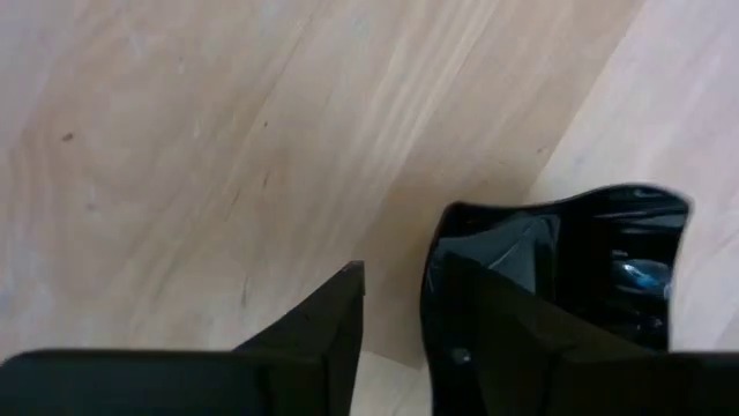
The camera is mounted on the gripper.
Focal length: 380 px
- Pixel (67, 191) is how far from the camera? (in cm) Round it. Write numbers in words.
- Ten centimetres.
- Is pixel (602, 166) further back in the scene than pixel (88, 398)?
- Yes.
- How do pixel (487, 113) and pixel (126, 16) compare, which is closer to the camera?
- Pixel (126, 16).
